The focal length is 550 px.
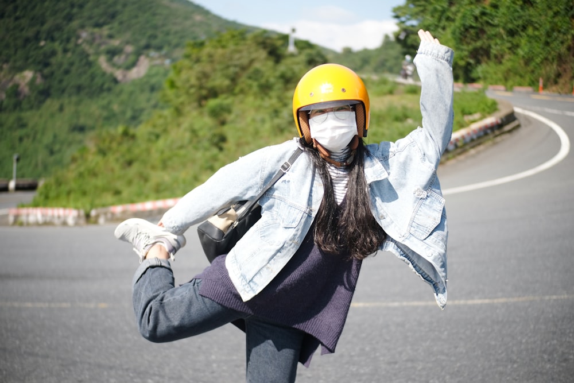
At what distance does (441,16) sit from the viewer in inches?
127

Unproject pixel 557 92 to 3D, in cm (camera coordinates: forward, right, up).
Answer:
(445, 218, 80)

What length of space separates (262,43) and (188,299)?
2484 centimetres

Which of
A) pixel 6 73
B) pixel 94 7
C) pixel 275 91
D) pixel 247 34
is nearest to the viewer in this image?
pixel 275 91

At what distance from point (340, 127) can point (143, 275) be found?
3.45 feet

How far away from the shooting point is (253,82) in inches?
859

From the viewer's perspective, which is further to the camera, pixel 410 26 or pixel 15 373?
pixel 15 373

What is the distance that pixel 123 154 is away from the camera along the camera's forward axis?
21.9 m

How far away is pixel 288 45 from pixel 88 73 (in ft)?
139

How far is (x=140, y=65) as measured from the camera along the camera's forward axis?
2692 inches

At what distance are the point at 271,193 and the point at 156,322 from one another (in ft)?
2.31

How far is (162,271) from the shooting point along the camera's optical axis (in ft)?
7.83

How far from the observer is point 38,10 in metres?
44.4

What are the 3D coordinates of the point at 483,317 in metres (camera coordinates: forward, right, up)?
(4.82, 1.72, -1.10)

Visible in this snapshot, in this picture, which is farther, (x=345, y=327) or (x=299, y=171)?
(x=345, y=327)

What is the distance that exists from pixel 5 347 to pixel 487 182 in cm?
776

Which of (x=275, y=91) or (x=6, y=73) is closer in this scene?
(x=275, y=91)

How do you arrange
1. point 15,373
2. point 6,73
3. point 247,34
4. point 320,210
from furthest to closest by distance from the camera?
point 6,73
point 247,34
point 15,373
point 320,210

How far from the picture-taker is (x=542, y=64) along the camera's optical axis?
3.53 meters

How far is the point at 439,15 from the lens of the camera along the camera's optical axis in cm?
322

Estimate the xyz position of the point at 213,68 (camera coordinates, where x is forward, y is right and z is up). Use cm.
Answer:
(2531, -335, 562)

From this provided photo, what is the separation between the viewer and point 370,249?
2.28 metres

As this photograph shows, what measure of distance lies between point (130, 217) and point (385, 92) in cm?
744
